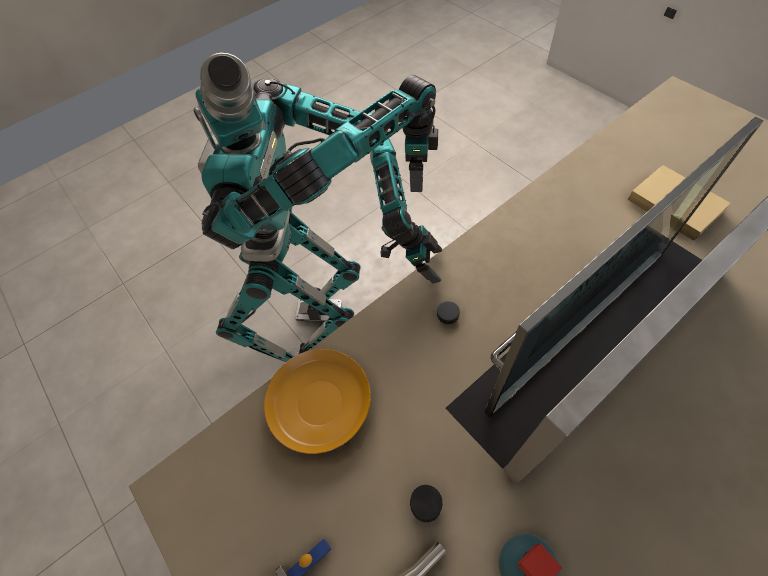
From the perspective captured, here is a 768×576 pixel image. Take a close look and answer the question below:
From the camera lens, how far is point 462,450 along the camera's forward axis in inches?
42.24

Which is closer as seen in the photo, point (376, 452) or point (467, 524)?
point (467, 524)

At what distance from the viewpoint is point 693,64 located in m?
2.375

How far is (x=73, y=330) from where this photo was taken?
220.7cm

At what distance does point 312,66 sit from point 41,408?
2591 mm

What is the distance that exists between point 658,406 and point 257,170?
110.9 cm

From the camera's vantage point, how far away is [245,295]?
1.413 m

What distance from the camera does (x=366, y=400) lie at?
3.670 feet

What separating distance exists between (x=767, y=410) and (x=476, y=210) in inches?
62.19

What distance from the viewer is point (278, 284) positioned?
1469 mm

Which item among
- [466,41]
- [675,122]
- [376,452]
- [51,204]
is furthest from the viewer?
[466,41]

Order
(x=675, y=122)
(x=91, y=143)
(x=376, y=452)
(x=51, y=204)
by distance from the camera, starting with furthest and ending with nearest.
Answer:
(x=91, y=143)
(x=51, y=204)
(x=675, y=122)
(x=376, y=452)

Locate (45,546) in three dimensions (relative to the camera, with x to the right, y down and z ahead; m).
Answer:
(-1.258, 0.961, 1.718)

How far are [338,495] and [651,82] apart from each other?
276.0 cm

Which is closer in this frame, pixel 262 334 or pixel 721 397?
pixel 721 397

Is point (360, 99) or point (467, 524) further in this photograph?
point (360, 99)

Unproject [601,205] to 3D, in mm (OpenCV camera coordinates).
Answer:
(672, -255, 1429)

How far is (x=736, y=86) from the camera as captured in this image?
2283 mm

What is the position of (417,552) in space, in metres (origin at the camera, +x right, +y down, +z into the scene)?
(0.070, 0.555, 0.970)

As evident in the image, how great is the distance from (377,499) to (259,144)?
2.887 feet

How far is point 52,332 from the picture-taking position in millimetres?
2209

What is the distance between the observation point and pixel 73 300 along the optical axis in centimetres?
230.0

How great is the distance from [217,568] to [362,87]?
283.6 centimetres
